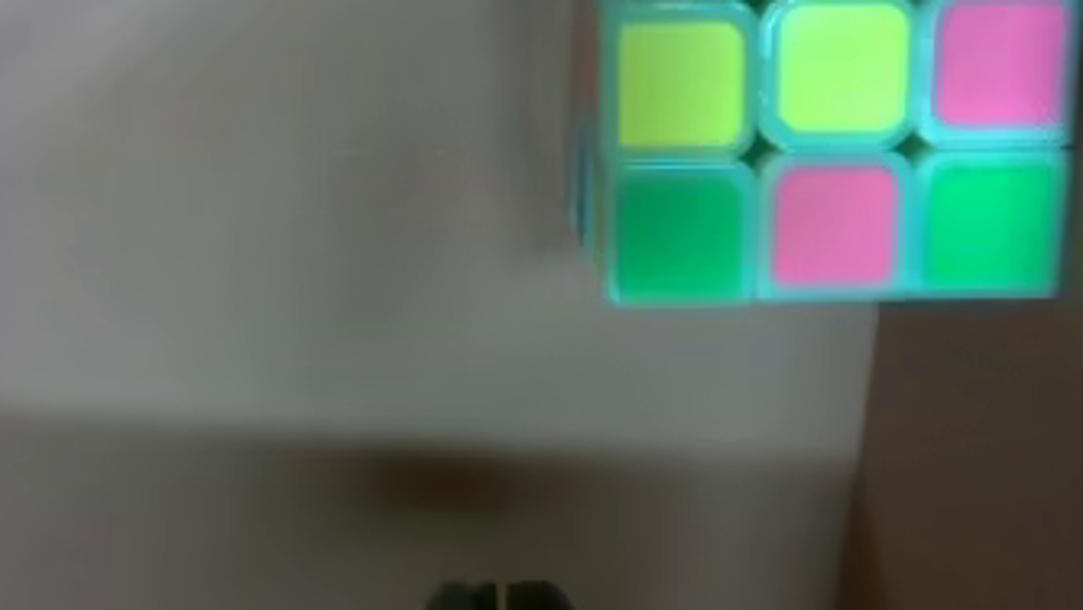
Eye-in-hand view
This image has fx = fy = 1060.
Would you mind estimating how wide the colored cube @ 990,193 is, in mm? 18 millimetres or so.
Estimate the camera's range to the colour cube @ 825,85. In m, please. Its depth is about 0.125 metres.
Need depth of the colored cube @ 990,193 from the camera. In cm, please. About 12.9 centimetres.
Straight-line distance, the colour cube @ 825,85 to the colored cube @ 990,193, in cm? roughly 2.5 centimetres
